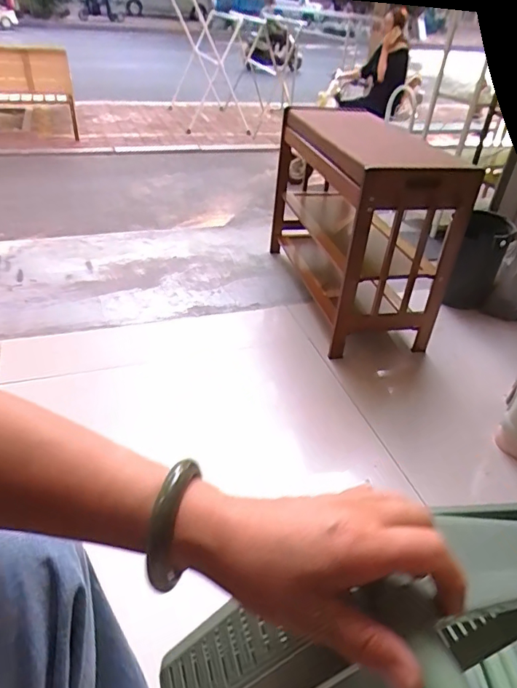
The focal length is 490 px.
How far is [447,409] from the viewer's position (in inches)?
59.24

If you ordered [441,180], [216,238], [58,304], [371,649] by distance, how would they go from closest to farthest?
[371,649]
[441,180]
[58,304]
[216,238]

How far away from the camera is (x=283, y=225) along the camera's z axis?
5.916 feet

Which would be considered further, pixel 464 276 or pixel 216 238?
pixel 216 238

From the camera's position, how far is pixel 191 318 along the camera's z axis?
1.456 meters

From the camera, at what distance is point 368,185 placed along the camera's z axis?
1062 millimetres

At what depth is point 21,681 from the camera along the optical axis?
0.309 m

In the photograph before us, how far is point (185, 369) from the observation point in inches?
59.72

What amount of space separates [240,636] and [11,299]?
4.643ft

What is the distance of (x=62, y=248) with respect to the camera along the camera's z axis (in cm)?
174.4

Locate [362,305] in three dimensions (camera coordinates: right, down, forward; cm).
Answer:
(27.2, -10.0, 127.1)

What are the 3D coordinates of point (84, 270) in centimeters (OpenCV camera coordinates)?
(-57.8, -24.3, 162.2)

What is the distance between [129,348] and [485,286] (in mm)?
1131

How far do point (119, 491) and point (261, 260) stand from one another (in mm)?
1651

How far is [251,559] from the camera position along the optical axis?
0.240m

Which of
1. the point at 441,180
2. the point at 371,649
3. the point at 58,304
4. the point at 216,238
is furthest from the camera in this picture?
the point at 216,238

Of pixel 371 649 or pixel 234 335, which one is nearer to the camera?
pixel 371 649

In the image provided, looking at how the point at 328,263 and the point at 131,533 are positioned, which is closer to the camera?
the point at 131,533

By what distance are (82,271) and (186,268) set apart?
0.347 m

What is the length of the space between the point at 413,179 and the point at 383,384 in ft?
2.007

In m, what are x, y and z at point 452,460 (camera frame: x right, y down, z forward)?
(0.586, 0.353, 1.472)

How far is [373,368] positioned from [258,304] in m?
0.404

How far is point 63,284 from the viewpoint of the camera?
5.191 feet
